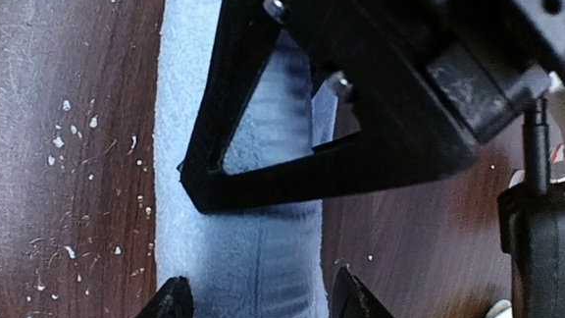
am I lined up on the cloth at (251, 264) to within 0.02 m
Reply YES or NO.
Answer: YES.
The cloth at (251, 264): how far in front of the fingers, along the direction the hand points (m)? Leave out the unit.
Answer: 0.005
